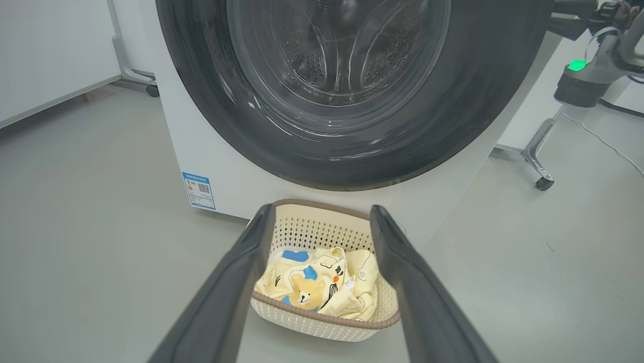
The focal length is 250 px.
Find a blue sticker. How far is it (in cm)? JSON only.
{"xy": [298, 256], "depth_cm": 57.1}
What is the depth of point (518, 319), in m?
0.542
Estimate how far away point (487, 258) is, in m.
0.667
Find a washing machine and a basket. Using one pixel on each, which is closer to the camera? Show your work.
Washing machine: at (336, 99), depth ≈ 42.9 cm
Basket: at (314, 225), depth ≈ 56.1 cm
Comparison: 42.9 < 56.1
Answer: washing machine
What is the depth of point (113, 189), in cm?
66.9
